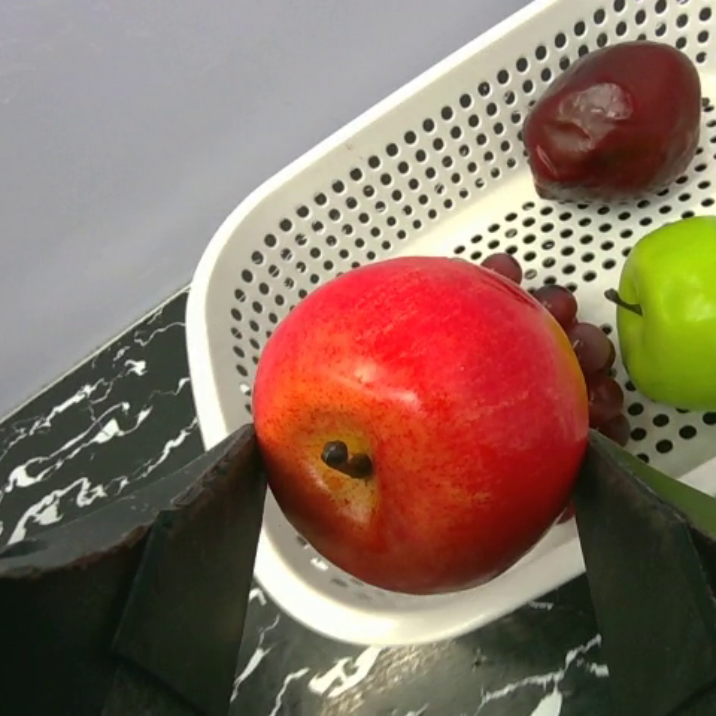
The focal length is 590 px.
Operator: Should someone behind the camera, looking the same way, grab the dark red apple with their left or right hand if they want to reach across their body?
Robot: left
Operator: Taking image rows numbered from the top, is the row of the dark red apple minus the row of the red fruit at (439, 373) positive or negative?
Robot: negative
Operator: Seen from the camera, does reaching the dark red apple from its left put the hand between the red fruit at (439, 373) and the dark red apple?
Robot: yes
Operator: Suppose the dark red apple and the red fruit at (439, 373) traded spots. Would the dark red apple then be nearer the camera than the red fruit at (439, 373)?
Robot: yes
Operator: With image rows numbered from the top starting at zero, is the row number of the dark red apple smaller than that of the red fruit at (439, 373)?
Robot: yes
Operator: Adding atmospheric haze in post, where far objects fade toward gray, which of the dark red apple or the red fruit at (439, 373) would fade more toward gray?
Robot: the dark red apple
